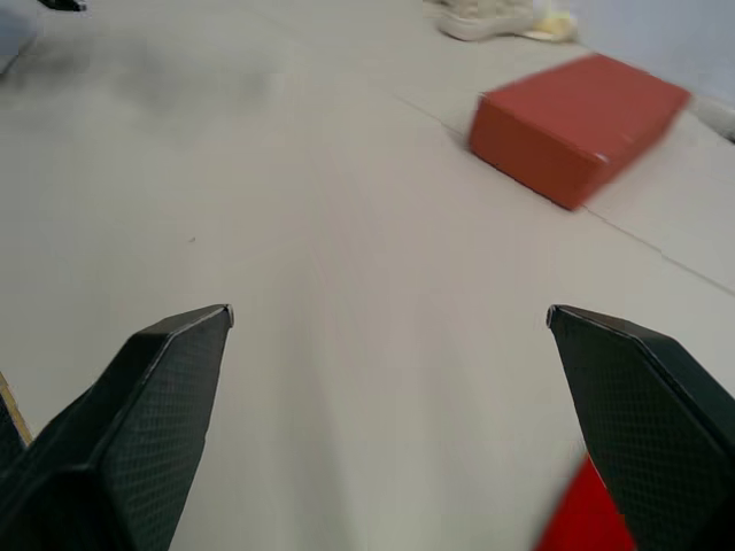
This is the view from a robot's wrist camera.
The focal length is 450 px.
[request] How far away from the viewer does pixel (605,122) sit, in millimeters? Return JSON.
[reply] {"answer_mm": 356}
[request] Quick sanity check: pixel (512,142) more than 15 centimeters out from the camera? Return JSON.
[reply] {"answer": true}
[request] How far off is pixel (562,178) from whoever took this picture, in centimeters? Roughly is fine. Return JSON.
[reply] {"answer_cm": 34}
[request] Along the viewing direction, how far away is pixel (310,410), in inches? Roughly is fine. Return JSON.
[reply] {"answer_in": 8}
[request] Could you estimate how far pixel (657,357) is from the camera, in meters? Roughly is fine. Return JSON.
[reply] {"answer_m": 0.07}
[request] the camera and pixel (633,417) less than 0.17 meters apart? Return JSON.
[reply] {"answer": true}
